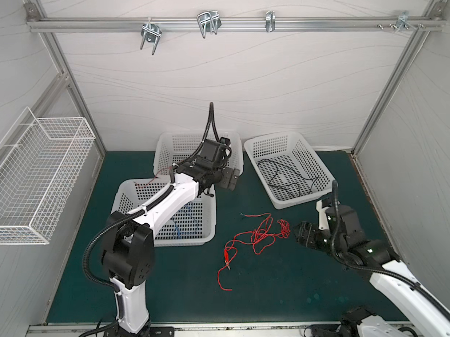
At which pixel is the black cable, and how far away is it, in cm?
(285, 177), 114.3 cm
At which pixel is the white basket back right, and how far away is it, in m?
(286, 170), 1.171 m
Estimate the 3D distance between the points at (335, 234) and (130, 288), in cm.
45.7
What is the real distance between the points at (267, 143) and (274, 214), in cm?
35.0
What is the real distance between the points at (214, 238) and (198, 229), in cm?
13.8
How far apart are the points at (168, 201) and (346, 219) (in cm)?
40.1
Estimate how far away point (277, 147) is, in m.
1.211
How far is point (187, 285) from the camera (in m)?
0.871
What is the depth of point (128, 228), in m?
0.529
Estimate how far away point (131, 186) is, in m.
0.997
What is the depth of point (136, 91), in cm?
103.3
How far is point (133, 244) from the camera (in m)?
0.483
